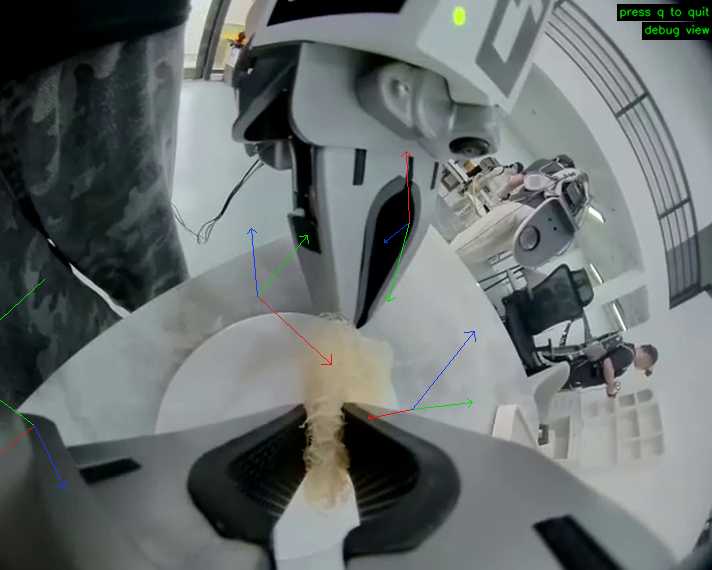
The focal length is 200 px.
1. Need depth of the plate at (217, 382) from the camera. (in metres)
0.089 m
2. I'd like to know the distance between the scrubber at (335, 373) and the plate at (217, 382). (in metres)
0.068 m
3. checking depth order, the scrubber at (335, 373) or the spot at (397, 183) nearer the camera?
the spot at (397, 183)
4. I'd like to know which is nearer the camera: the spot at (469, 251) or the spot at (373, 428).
the spot at (373, 428)
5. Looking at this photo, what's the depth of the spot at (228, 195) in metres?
1.101 m
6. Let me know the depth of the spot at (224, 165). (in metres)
1.174 m
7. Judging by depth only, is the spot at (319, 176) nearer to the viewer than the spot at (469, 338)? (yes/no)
yes
